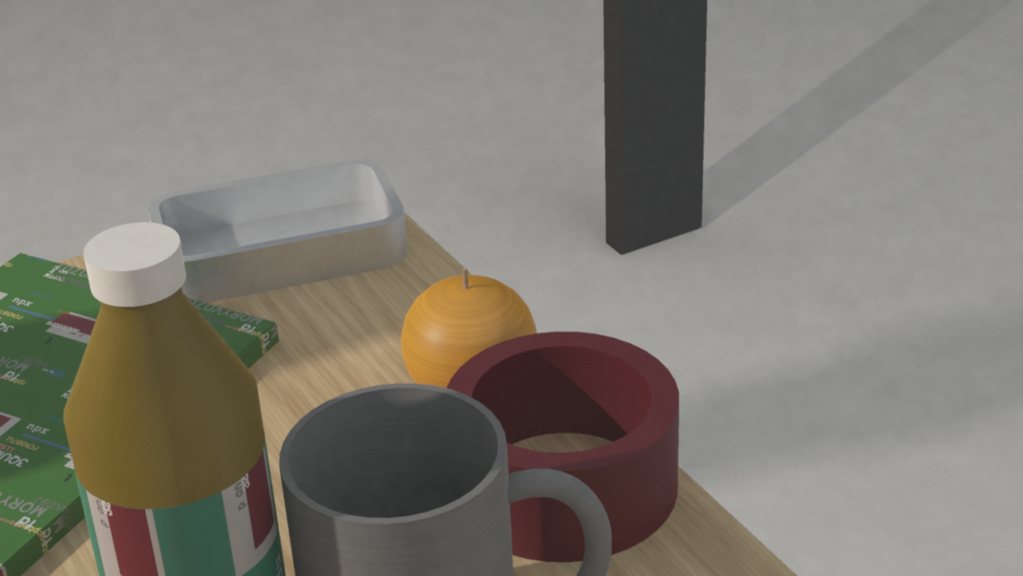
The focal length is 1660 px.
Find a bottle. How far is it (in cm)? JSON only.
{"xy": [166, 425], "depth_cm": 52.6}
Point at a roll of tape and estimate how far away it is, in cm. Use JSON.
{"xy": [586, 403], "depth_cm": 74.6}
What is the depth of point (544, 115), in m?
2.824
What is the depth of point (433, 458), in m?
0.631
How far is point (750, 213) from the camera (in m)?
2.513
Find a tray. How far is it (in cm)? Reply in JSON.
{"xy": [284, 217], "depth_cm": 93.0}
